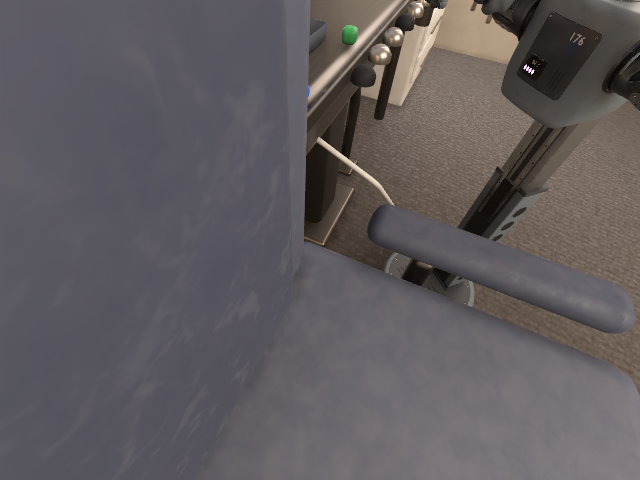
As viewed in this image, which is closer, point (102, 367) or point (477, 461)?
point (102, 367)

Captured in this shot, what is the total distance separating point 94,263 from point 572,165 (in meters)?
3.207

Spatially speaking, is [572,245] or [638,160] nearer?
[572,245]

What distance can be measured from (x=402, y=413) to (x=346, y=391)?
110 mm

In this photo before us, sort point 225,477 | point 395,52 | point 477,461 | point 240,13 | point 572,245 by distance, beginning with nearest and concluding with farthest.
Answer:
point 240,13 < point 225,477 < point 477,461 < point 572,245 < point 395,52

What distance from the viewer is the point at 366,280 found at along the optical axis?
2.407 feet

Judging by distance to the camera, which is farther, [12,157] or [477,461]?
[477,461]

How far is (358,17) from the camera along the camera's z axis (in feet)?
3.527

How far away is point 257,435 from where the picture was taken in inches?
21.09

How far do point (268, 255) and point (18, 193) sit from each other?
23.0cm

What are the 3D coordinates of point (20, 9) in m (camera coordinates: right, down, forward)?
(-0.076, -0.058, 0.077)

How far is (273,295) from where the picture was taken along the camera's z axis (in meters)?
0.390

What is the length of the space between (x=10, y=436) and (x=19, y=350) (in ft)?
0.132

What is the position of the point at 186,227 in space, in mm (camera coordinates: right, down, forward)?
(-76, -7, 172)

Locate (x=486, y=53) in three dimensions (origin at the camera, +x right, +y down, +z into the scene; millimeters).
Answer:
(1925, -2156, 3503)

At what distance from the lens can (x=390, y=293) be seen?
28.22 inches

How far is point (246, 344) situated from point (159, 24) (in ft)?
1.055

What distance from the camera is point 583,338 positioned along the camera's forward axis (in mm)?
1579

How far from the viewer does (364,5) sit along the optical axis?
1.153 meters

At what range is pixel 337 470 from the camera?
513 millimetres

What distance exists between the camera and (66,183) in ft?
0.337

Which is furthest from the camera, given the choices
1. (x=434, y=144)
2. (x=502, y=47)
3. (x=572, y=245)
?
(x=502, y=47)

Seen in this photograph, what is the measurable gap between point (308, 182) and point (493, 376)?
1.228m
